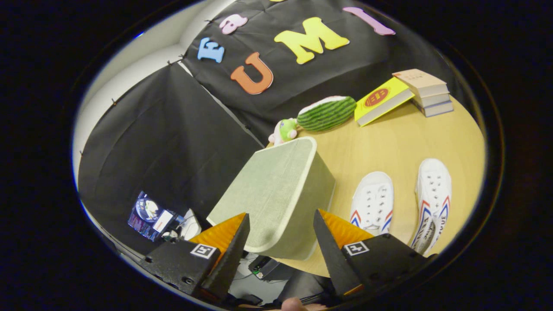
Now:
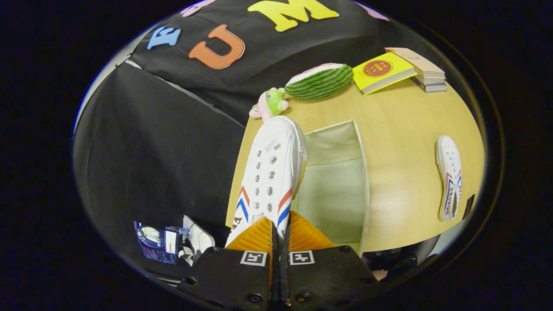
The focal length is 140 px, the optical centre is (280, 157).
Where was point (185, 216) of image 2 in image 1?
[190, 209]
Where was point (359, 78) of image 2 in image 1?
[358, 110]
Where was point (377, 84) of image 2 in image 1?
[372, 114]
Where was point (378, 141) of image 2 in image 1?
[354, 167]
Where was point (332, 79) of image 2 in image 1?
[330, 111]
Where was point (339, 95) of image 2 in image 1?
[340, 127]
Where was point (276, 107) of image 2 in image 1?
[286, 134]
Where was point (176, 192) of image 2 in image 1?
[191, 187]
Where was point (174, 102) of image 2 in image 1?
[213, 115]
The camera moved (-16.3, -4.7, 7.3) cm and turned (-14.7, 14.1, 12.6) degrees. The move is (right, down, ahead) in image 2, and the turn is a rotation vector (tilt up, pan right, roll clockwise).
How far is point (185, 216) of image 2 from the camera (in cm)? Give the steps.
Match in image 1: (190, 209)
Lens distortion: too large to triangulate
Depth by eye ≈ 74.8 cm
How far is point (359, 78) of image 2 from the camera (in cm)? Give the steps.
Match in image 1: (358, 110)
Lens distortion: too large to triangulate
Depth by eye ≈ 38.3 cm
